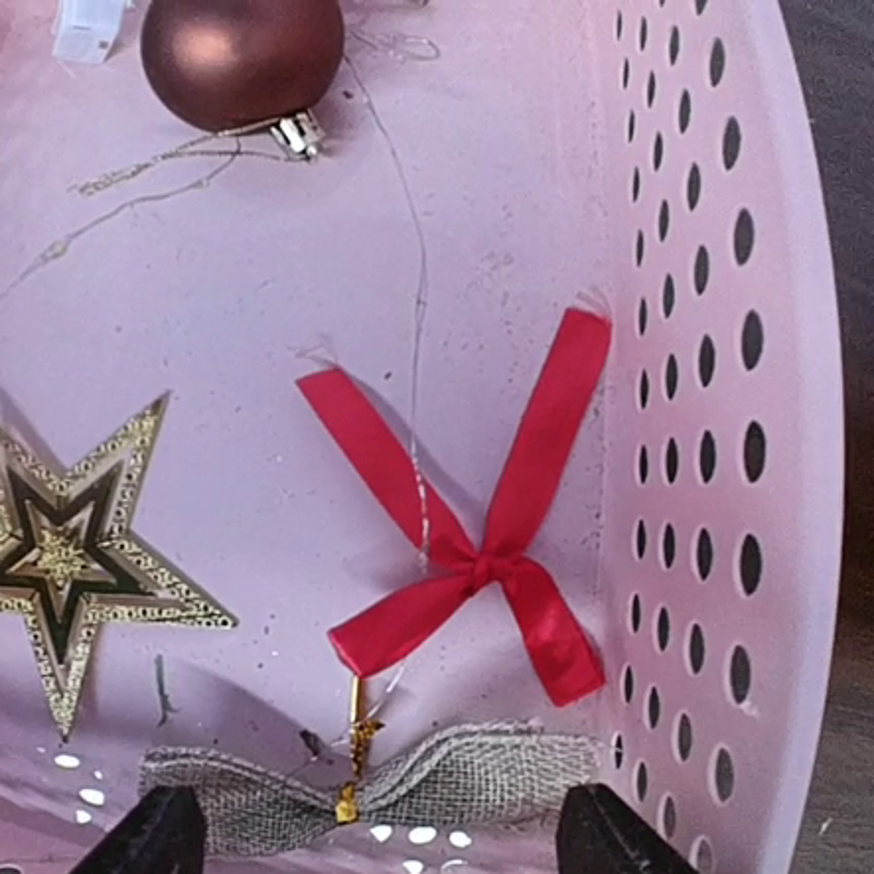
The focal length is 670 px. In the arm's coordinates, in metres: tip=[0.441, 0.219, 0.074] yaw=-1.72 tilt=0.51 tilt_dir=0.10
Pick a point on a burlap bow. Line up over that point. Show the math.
Burlap bow: at (480, 774)
Where the gripper would land: (412, 722)
Error right in the picture ≈ 0.016 m
Error up in the picture ≈ -0.013 m
Picture right, in the arm's axes = (cos(yaw), sin(yaw)) = (cos(-1.72), sin(-1.72)) = (-0.149, -0.989)
Picture up, in the arm's axes = (-sin(yaw), cos(yaw)) = (0.989, -0.149)
Move = error right * picture right + error up * picture up = 0.016 * (-0.149, -0.989) + (-0.013) * (0.989, -0.149) = (-0.015, -0.014) m
Target = tip + move = (0.441, 0.219) + (-0.015, -0.014) = (0.426, 0.205) m
Length of the move = sqrt((-0.015)^2 + (-0.014)^2) = 0.021 m
Lined up to begin with (within 0.02 m)? 0.021 >= 0.02, so no
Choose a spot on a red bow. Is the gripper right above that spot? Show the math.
Red bow: at (401, 622)
Where the gripper would land: (412, 722)
Error right in the picture ≈ -0.002 m
Error up in the picture ≈ 0.026 m
Picture right, in the arm's axes = (cos(yaw), sin(yaw)) = (cos(-1.72), sin(-1.72)) = (-0.149, -0.989)
Picture up, in the arm's axes = (-sin(yaw), cos(yaw)) = (0.989, -0.149)
Move = error right * picture right + error up * picture up = -0.002 * (-0.149, -0.989) + 0.026 * (0.989, -0.149) = (0.026, -0.002) m
Target = tip + move = (0.441, 0.219) + (0.026, -0.002) = (0.467, 0.217) m
Length of the move = sqrt(0.026^2 + (-0.002)^2) = 0.026 m
Lined up (within 0.02 m)? 0.026 >= 0.02, so no
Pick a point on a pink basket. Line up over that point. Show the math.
Pink basket: at (606, 152)
Where the gripper would land: (412, 722)
Error right in the picture ≈ 0.052 m
Error up in the picture ≈ 0.136 m
Picture right, in the arm's axes = (cos(yaw), sin(yaw)) = (cos(-1.72), sin(-1.72)) = (-0.149, -0.989)
Picture up, in the arm's axes = (-sin(yaw), cos(yaw)) = (0.989, -0.149)
Move = error right * picture right + error up * picture up = 0.052 * (-0.149, -0.989) + 0.136 * (0.989, -0.149) = (0.127, -0.072) m
Target = tip + move = (0.441, 0.219) + (0.127, -0.072) = (0.568, 0.147) m
Length of the move = sqrt(0.127^2 + (-0.072)^2) = 0.146 m
Lined up to begin with (within 0.02 m)? 0.146 >= 0.02, so no
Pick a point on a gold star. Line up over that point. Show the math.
Gold star: at (58, 561)
Where the gripper would land: (412, 722)
Error right in the picture ≈ -0.093 m
Error up in the picture ≈ 0.038 m
Picture right, in the arm's axes = (cos(yaw), sin(yaw)) = (cos(-1.72), sin(-1.72)) = (-0.149, -0.989)
Picture up, in the arm's axes = (-sin(yaw), cos(yaw)) = (0.989, -0.149)
Move = error right * picture right + error up * picture up = -0.093 * (-0.149, -0.989) + 0.038 * (0.989, -0.149) = (0.051, 0.086) m
Target = tip + move = (0.441, 0.219) + (0.051, 0.086) = (0.492, 0.305) m
Length of the move = sqrt(0.051^2 + 0.086^2) = 0.100 m
Lined up to begin with (within 0.02 m)? 0.100 >= 0.02, so no
